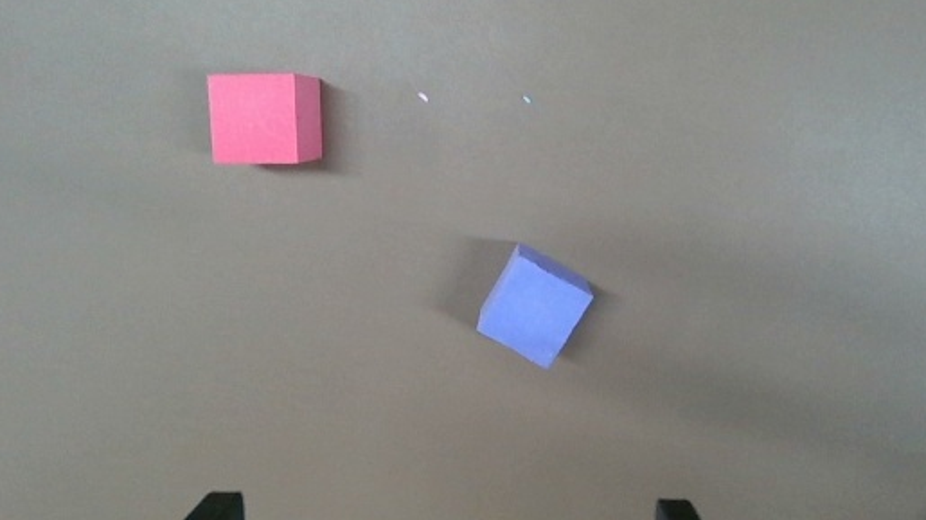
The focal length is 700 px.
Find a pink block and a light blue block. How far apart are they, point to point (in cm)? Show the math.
Pink block: at (263, 114), depth ≈ 46.3 cm
Light blue block: at (538, 299), depth ≈ 48.2 cm
Offset in the image plane ≈ 22.2 cm
Depth offset = 48.2 − 46.3 = 1.9 cm
Straight-line distance = √(offset in the image plane² + depth offset²) = √(22.2² + 1.9²) = 22.3 cm
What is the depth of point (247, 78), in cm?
45.8
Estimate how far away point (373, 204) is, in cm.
53.3
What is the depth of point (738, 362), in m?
0.546
